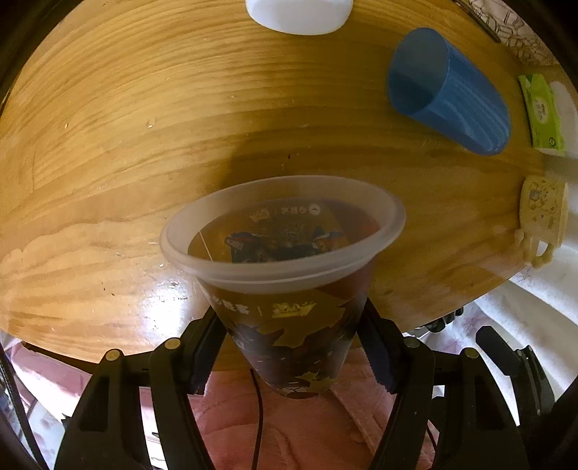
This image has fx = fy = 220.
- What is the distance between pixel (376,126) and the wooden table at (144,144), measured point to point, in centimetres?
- They're about 15.2 centimetres apart.
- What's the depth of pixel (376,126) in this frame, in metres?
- I'd say 0.127 metres.
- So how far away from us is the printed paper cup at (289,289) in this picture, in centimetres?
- 6.0 centimetres.
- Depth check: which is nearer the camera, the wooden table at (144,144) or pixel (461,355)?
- Going with pixel (461,355).
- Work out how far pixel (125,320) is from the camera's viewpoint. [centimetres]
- Roughly 13.9 centimetres.
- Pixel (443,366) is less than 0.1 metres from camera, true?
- Yes.
